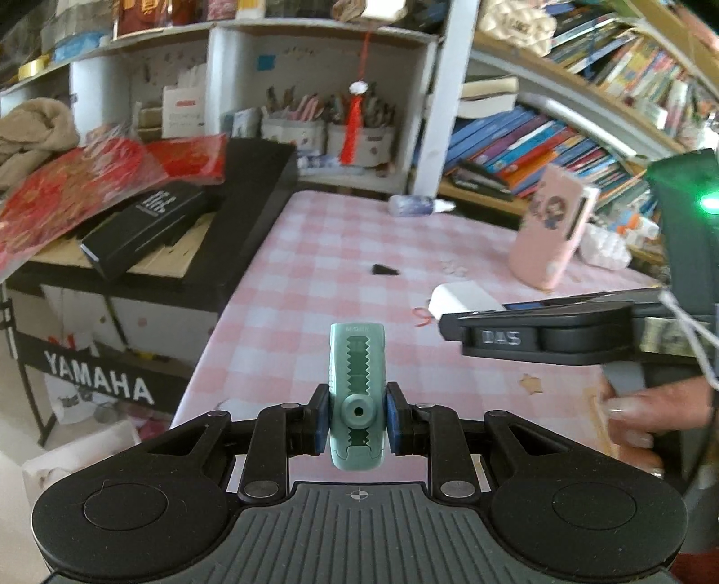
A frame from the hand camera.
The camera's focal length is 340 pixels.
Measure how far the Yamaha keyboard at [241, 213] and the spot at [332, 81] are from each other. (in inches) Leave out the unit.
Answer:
19.8
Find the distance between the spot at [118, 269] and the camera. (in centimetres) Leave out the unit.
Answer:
28.7
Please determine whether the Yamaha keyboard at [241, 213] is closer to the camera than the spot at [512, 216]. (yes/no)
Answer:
yes
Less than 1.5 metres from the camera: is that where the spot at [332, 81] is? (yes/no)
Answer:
yes
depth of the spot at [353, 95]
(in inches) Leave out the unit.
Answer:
17.6
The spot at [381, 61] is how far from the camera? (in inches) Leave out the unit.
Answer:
23.7
